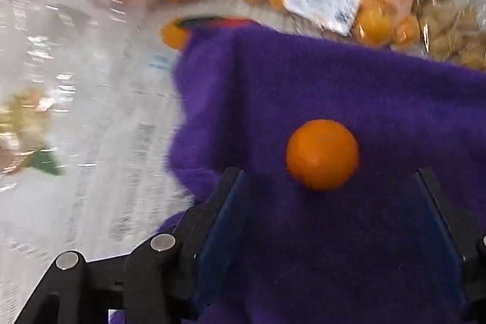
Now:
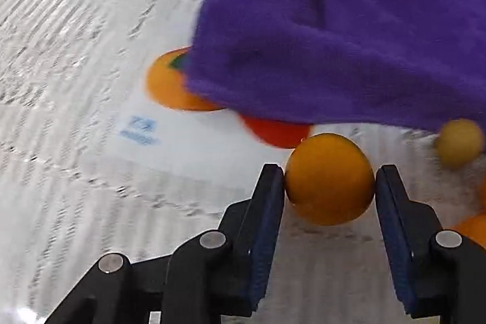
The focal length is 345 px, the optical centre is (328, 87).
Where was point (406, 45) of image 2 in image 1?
[353, 299]
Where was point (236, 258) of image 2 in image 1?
on the gripper
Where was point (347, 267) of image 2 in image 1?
out of view
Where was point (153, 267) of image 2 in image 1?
on the gripper
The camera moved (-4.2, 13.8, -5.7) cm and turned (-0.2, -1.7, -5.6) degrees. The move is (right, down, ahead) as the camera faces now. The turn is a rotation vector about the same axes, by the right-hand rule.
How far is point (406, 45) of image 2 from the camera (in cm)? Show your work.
Match in image 1: (353, 299)
Lens distortion: too large to triangulate
Depth by eye ≈ 21.2 cm
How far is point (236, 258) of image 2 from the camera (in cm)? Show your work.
Match in image 1: it moves with the camera, so can't triangulate
Depth by eye ≈ 7.3 cm
